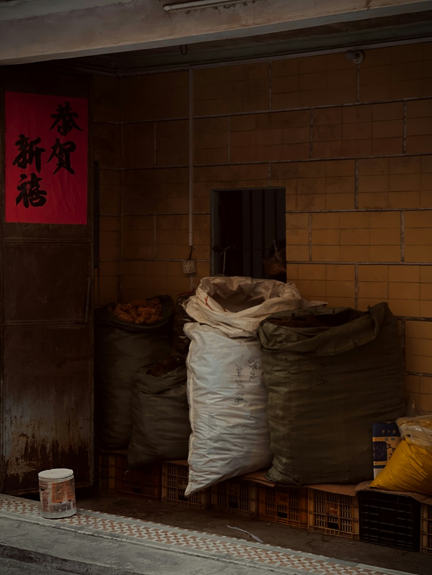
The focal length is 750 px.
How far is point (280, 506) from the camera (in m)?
4.512
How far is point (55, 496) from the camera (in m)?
4.125
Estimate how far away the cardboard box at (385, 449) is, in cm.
431.6
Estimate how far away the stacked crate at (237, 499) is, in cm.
470.7
